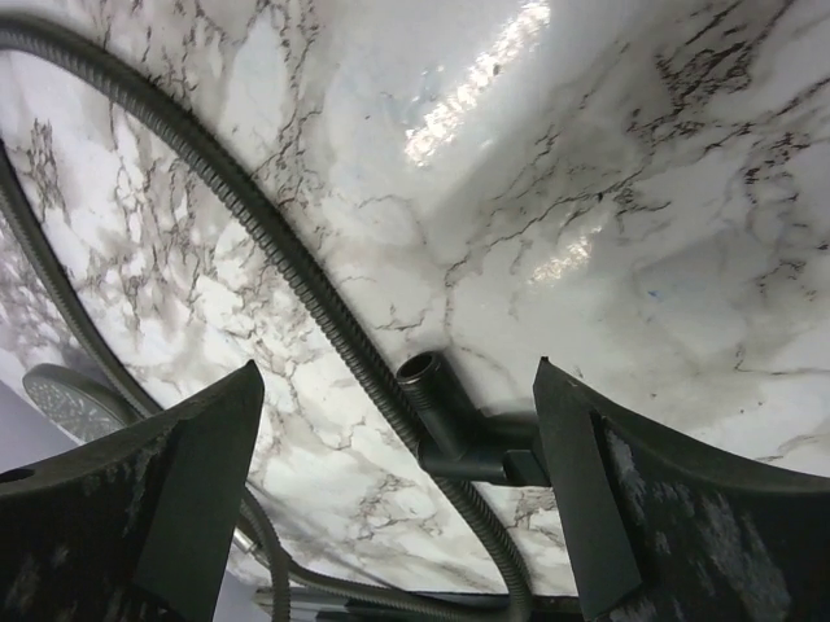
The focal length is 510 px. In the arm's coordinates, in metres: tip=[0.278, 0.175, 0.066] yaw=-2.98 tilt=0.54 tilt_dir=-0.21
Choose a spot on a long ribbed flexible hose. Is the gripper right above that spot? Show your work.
Long ribbed flexible hose: at (23, 33)
Spot straight below the gripper: (474, 284)
Error right in the image ≈ -0.197 m
Error up in the image ≈ 0.070 m
Image right, in the arm's axes = (cos(yaw), sin(yaw)) = (cos(-2.98), sin(-2.98)) = (-0.987, -0.161)
Image up, in the arm's axes = (-sin(yaw), cos(yaw)) = (0.161, -0.987)
Move = error right × image right + error up × image up = -0.197 × (-0.987, -0.161) + 0.070 × (0.161, -0.987) = (0.206, -0.037) m
New position = tip + move = (0.278, 0.175) + (0.206, -0.037) = (0.484, 0.138) m
Distance to move = √(0.206² + (-0.037)²) = 0.209 m
Lined up (within 0.02 m)? 0.209 ≥ 0.02, so no
